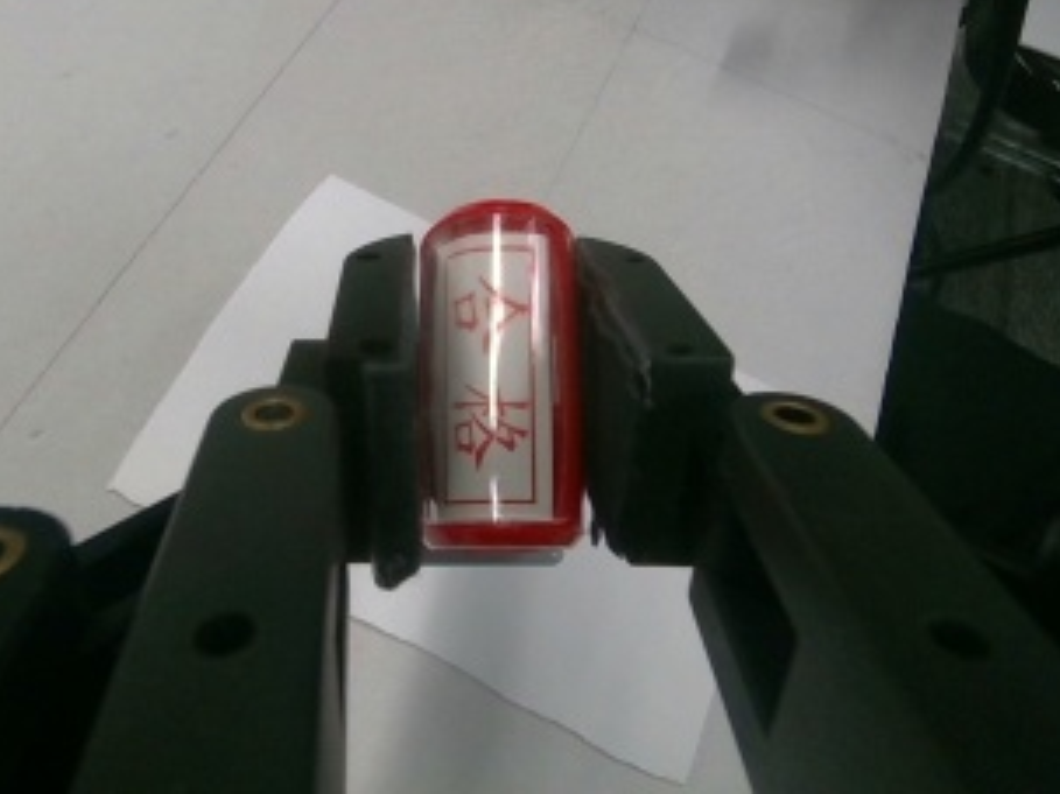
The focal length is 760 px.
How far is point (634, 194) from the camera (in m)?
0.231
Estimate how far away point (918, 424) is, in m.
0.326
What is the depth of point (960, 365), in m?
0.350
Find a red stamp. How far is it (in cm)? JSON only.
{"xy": [498, 383], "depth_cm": 10.1}
